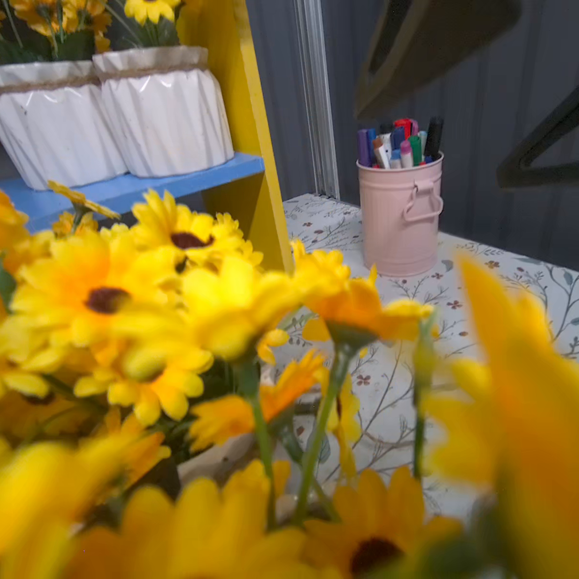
Input: Is the blue board at 119,191 right of the gripper or left of it?
Output: left
Input: Is the white pot at 161,89 right of the gripper or left of it?
Output: left
Input: Give the up/down error between the gripper's forward axis and the white pot at 161,89, measured in the wrist camera view. Use inches.
Output: up by 4.1
Input: Is the blue board at 119,191 beyond where the jaws end up after a 4 inches advance along their pointing direction?
Output: yes
Input: how far is the white pot at 161,89 in front of gripper along the direction its pointing
Use inches.
Output: 8.3
